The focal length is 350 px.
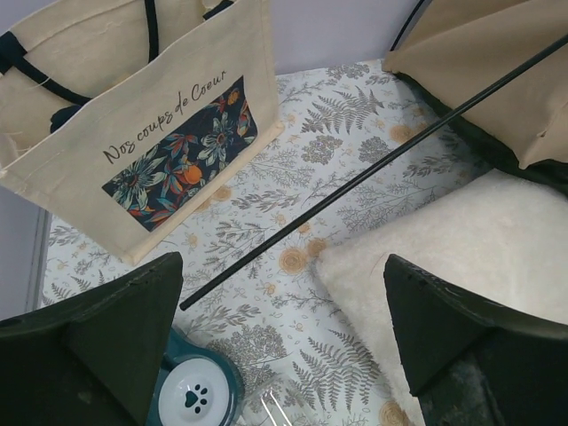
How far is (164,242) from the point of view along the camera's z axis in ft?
1.747

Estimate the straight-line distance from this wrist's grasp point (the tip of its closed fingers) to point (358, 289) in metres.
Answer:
0.270

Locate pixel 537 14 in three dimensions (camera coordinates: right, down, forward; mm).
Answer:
(260, -208, 353)

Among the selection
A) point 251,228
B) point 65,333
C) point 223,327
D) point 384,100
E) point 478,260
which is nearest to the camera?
point 65,333

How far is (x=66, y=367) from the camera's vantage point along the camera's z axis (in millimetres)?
71

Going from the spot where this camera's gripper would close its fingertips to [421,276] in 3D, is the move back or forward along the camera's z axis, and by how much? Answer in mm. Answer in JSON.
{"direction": "back", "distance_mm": 36}

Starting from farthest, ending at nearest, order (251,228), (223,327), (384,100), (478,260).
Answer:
(384,100) > (251,228) > (223,327) > (478,260)

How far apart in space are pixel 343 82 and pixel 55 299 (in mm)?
597

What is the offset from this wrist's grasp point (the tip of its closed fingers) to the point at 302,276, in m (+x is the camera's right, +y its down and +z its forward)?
(0.026, 0.067, 0.348)

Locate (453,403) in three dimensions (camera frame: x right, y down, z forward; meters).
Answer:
(0.043, 0.048, 0.087)

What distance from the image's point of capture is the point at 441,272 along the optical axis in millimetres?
368

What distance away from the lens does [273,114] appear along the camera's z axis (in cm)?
57.4

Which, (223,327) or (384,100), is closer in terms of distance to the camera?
(223,327)

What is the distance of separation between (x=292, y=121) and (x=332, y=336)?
366 millimetres

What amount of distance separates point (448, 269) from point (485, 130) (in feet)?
0.598

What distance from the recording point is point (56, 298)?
1.663 feet

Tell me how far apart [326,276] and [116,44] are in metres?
0.397

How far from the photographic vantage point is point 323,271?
43.1cm

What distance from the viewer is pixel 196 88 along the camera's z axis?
40.7 cm

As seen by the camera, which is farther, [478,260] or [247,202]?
[247,202]

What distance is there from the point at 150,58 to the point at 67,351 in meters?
0.482

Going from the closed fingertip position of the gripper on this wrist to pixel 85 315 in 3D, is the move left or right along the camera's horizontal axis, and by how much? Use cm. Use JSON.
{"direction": "left", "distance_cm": 4.4}

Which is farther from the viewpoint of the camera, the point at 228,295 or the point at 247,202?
the point at 247,202

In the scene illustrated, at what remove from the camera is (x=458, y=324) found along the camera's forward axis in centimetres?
8.5

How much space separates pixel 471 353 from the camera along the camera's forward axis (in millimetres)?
79

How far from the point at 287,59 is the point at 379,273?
0.446m
